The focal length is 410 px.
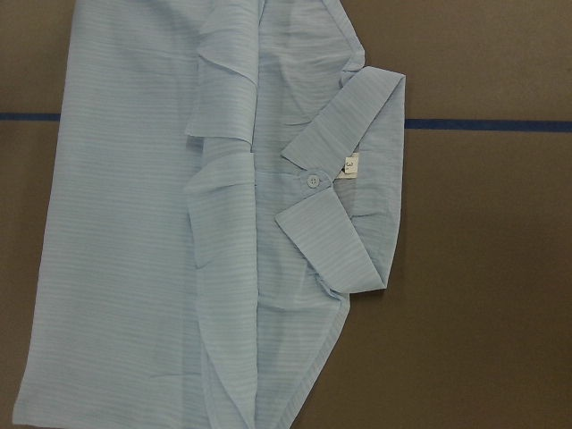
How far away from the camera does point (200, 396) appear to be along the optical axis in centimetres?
39.4

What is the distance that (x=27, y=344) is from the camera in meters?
0.460

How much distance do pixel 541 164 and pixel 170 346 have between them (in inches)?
14.89

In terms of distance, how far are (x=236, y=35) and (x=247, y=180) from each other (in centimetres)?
16.9

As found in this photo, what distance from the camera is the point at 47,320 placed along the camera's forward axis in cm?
45.1

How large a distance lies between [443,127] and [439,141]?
0.014 meters

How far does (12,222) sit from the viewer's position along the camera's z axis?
497 mm

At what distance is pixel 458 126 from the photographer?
1.225 feet

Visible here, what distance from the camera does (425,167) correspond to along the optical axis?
375mm

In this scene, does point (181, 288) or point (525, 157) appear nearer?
point (525, 157)

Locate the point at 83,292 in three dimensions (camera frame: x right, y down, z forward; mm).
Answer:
(-219, 85, 444)

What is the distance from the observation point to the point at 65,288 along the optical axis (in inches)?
17.70

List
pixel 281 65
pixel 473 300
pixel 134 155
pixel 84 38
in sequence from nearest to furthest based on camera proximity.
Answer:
pixel 473 300 < pixel 281 65 < pixel 134 155 < pixel 84 38

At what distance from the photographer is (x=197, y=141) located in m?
0.443

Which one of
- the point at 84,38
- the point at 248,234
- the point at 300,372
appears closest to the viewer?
the point at 300,372

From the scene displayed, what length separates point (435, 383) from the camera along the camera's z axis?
34.1 cm

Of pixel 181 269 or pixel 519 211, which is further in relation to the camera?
pixel 181 269

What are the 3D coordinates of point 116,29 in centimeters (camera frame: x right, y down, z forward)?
(-20.7, -22.4, 50.1)

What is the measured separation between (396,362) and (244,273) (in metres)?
0.158

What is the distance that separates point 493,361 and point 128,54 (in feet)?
1.621

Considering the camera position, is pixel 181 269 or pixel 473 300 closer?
pixel 473 300

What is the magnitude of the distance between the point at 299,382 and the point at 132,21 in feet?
1.470

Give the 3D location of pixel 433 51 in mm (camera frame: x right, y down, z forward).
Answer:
(139, -154, 391)
